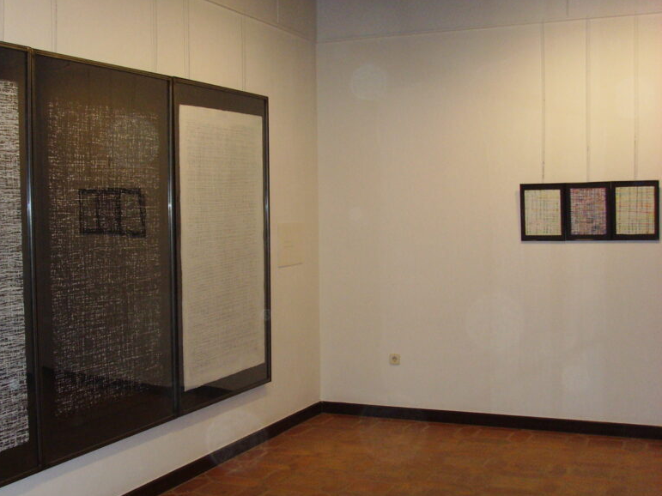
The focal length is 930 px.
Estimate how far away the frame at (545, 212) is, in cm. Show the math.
Edge pixels: (542, 183), (542, 241)
Physical span ~ 38.2 cm
Span in pixels = 241 - 183 = 58 px
Distance from the camera = focal length * physical span / span in pixels = 930 * 38.2 / 58 = 612.5 cm
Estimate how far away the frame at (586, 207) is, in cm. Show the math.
Edge pixels: (590, 182), (590, 240)
Physical span ~ 37.3 cm
Span in pixels = 240 - 182 = 58 px
Distance from the camera = focal length * physical span / span in pixels = 930 * 37.3 / 58 = 598.1 cm
